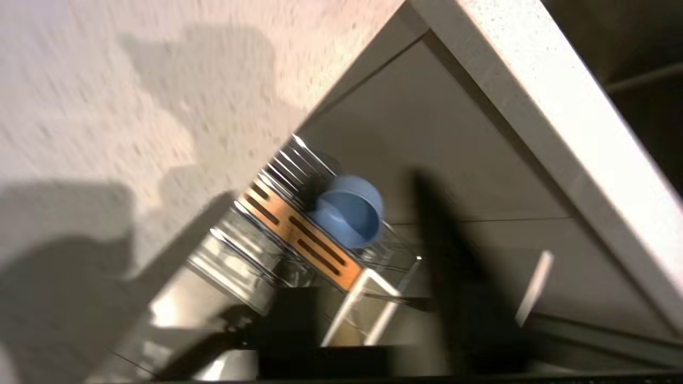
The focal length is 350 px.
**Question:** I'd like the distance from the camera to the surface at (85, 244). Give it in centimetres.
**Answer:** about 17.2 centimetres

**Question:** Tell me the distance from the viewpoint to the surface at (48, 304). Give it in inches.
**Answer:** about 6.6 inches

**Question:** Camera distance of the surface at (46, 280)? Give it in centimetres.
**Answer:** about 16.6 centimetres

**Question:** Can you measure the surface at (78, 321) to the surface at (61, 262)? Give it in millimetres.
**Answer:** about 31 millimetres

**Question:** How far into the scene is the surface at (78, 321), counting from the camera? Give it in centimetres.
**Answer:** about 17.2 centimetres

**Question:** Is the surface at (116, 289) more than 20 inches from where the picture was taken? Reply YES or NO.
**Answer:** NO

